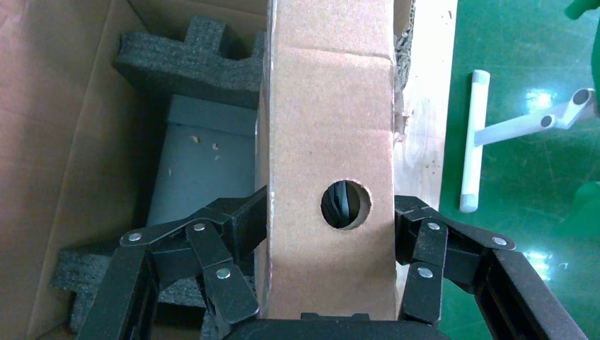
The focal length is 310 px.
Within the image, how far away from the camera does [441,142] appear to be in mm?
1173

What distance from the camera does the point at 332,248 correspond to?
0.116m

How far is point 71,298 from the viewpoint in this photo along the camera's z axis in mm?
347

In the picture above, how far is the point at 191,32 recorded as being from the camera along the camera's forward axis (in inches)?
14.59

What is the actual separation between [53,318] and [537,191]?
1.551m

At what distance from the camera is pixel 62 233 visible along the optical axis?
0.318 m

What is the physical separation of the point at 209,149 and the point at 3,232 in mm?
242

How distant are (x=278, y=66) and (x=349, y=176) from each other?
0.166 feet

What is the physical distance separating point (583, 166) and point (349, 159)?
167.9 cm

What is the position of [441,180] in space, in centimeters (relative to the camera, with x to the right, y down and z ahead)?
(54.5, 2.6, 119.9)

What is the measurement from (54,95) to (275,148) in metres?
0.279

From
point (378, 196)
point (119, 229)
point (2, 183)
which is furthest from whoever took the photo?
point (119, 229)

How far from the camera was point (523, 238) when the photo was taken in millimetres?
1239

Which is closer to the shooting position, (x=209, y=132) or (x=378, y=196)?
(x=378, y=196)

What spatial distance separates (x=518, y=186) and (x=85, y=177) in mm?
1446

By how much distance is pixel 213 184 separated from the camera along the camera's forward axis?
0.449 metres

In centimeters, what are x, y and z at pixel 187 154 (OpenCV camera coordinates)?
(-16.4, -2.7, 44.4)

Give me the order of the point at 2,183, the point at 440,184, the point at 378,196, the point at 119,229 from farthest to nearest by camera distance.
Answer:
1. the point at 440,184
2. the point at 119,229
3. the point at 2,183
4. the point at 378,196

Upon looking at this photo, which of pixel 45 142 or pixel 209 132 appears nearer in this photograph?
pixel 45 142

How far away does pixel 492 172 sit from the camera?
1233 mm

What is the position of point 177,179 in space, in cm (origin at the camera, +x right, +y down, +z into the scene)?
(-17.7, 0.9, 44.1)

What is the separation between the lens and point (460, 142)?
1.221 metres

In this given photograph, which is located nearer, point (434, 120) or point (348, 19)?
point (348, 19)
